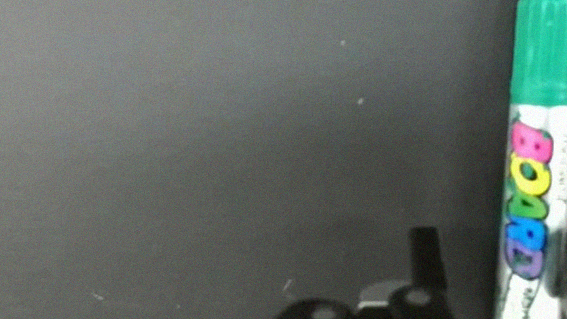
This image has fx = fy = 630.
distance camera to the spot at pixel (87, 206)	200 mm.
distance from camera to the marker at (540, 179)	157 mm.
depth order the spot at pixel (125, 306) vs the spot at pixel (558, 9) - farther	The spot at pixel (125, 306).
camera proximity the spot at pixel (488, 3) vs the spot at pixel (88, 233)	The spot at pixel (488, 3).
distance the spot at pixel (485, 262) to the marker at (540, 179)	38 mm.
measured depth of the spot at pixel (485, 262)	184 mm.
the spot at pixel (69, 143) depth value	194 mm.
